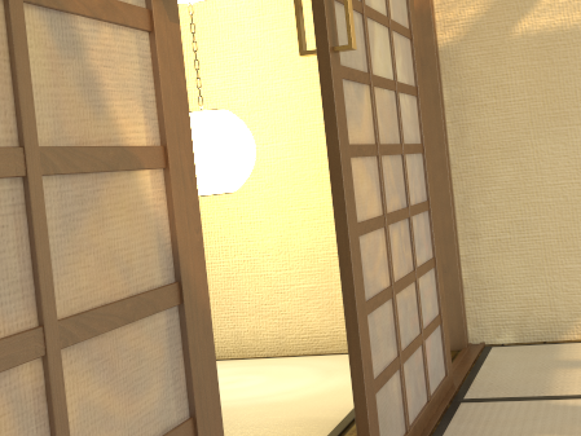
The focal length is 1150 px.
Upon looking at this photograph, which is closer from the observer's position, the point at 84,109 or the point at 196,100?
the point at 84,109

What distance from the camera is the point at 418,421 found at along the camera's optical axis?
3108 millimetres

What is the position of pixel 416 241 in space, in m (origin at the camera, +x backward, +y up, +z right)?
(-3.41, -0.07, 0.36)

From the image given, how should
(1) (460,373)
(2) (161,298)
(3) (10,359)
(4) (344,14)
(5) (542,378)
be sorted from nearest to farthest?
(3) (10,359), (2) (161,298), (4) (344,14), (5) (542,378), (1) (460,373)

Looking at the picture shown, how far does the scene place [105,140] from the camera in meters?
1.33

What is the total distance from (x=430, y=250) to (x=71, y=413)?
2.55m

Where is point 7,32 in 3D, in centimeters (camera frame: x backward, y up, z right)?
(-112, 18, -28)

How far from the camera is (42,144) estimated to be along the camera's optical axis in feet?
3.86

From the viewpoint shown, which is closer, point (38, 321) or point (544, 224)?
point (38, 321)

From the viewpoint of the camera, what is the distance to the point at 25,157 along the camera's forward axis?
1.13 meters

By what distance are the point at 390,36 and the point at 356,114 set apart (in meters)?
0.62

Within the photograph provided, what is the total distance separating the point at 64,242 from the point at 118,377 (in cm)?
19

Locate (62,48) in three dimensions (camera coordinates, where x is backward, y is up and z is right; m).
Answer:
(-1.24, 0.19, -0.25)

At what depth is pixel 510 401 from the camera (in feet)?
11.3

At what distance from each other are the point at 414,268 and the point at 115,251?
6.77 feet

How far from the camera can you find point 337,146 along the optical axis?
250cm

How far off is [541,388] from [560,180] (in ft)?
3.72

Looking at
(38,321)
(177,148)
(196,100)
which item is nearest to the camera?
(38,321)

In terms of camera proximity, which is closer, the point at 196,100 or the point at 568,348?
the point at 568,348

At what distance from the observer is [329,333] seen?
4.71 m

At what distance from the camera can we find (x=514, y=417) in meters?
3.23

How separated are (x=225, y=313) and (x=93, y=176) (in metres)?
3.56

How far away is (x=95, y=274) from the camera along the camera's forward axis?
4.18 ft
